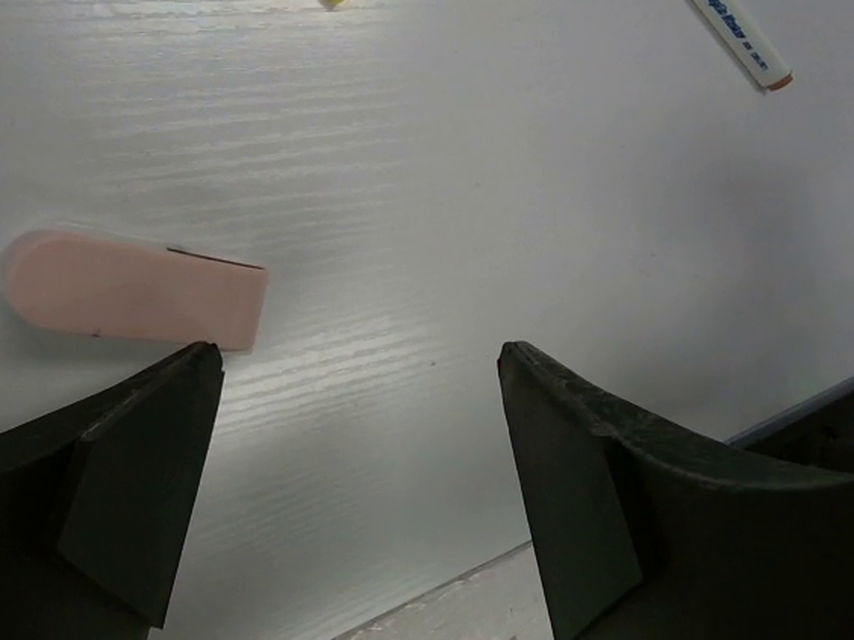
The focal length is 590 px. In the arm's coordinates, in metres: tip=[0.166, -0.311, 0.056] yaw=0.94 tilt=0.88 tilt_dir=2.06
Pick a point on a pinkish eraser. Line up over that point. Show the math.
Pinkish eraser: at (67, 282)
Spot straight below the gripper: (294, 322)
Error right in the picture ≈ -0.064 m
Error up in the picture ≈ 0.021 m
Picture right, in the arm's axes = (cos(yaw), sin(yaw)) = (cos(0.94), sin(0.94)) = (0.590, 0.808)
Picture up, in the arm's axes = (-sin(yaw), cos(yaw)) = (-0.808, 0.590)
Move = error right × picture right + error up × picture up = -0.064 × (0.590, 0.808) + 0.021 × (-0.808, 0.590) = (-0.055, -0.039) m
Target = tip + move = (0.166, -0.311) + (-0.055, -0.039) = (0.111, -0.350) m
Distance to move = √((-0.055)² + (-0.039)²) = 0.067 m
Already lined up (within 0.02 m)? 0.067 ≥ 0.02, so no
